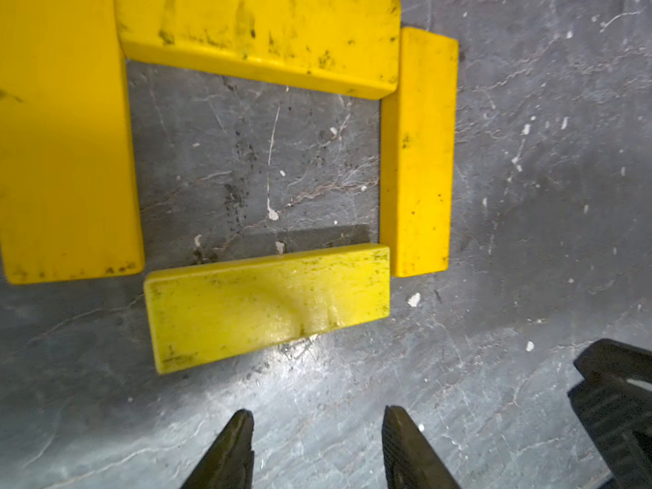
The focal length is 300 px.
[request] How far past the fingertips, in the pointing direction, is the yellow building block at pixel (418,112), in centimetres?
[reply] 6.9 centimetres
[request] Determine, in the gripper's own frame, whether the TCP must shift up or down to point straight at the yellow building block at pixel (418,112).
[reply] Up
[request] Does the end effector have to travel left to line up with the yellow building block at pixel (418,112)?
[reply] No
